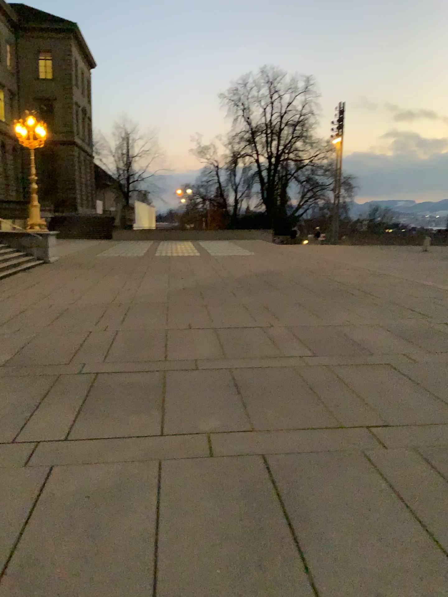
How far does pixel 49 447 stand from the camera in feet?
12.1

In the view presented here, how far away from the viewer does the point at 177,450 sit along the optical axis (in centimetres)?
368

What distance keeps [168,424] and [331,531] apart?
1.79 metres

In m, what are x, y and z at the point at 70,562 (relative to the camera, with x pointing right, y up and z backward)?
(-0.76, -1.34, -2.46)

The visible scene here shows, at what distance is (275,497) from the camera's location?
3062 mm

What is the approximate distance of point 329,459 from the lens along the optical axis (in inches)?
138

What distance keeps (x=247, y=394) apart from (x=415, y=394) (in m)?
1.62

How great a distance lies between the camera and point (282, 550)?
255 centimetres

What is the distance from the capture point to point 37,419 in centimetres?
421

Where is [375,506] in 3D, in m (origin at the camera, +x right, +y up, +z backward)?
(0.91, -1.27, -2.95)

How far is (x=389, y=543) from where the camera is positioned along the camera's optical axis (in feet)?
8.57

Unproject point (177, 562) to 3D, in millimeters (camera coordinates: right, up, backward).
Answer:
(-225, -1329, -2441)

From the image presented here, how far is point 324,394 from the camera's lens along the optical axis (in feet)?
15.8

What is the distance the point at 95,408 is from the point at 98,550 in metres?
2.01

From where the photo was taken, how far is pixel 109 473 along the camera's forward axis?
10.9 ft
